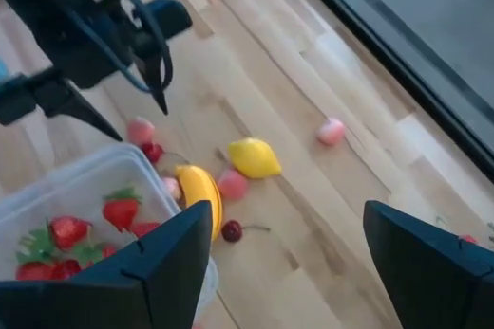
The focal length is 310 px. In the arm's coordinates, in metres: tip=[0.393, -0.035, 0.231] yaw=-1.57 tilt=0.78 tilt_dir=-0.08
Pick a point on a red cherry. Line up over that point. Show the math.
Red cherry: at (151, 148)
Going straight down, the gripper lands at: (260, 270)
Offset right in the picture ≈ -0.124 m
Offset up in the picture ≈ 0.125 m
Picture right, in the arm's axes = (cos(yaw), sin(yaw)) = (cos(-1.57), sin(-1.57)) = (0.001, -1.000)
Picture up, in the arm's axes = (-sin(yaw), cos(yaw)) = (1.000, 0.001)
Move = offset right × picture right + offset up × picture up = -0.124 × (0.001, -1.000) + 0.125 × (1.000, 0.001) = (0.125, 0.124) m
New position = tip + move = (0.393, -0.035) + (0.125, 0.124) = (0.518, 0.089) m
Length of the move = √(0.125² + 0.124²) = 0.176 m
Already lined up (within 0.02 m)? 0.176 ≥ 0.02, so no
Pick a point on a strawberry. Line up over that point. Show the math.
Strawberry: at (69, 228)
Going straight down, the gripper lands at: (260, 270)
Offset right in the picture ≈ -0.184 m
Offset up in the picture ≈ 0.032 m
Picture right, in the arm's axes = (cos(yaw), sin(yaw)) = (cos(-1.57), sin(-1.57)) = (0.001, -1.000)
Picture up, in the arm's axes = (-sin(yaw), cos(yaw)) = (1.000, 0.001)
Move = offset right × picture right + offset up × picture up = -0.184 × (0.001, -1.000) + 0.032 × (1.000, 0.001) = (0.032, 0.184) m
New position = tip + move = (0.393, -0.035) + (0.032, 0.184) = (0.425, 0.149) m
Length of the move = √(0.032² + 0.184²) = 0.187 m
Already lined up (within 0.02 m)? 0.187 ≥ 0.02, so no
